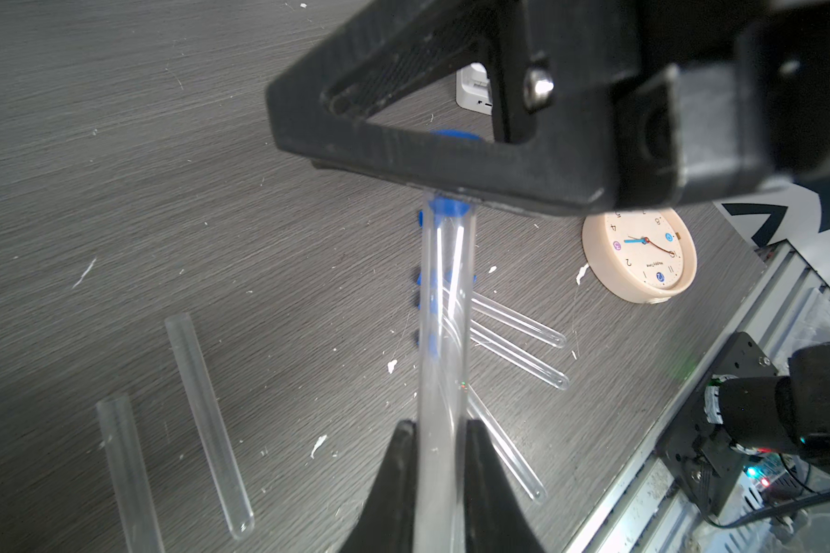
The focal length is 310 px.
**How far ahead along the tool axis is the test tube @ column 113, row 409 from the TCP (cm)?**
Estimated 8.6 centimetres.

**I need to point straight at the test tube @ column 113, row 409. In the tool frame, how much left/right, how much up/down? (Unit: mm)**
It's 217 millimetres to the left and 91 millimetres down in the gripper's frame.

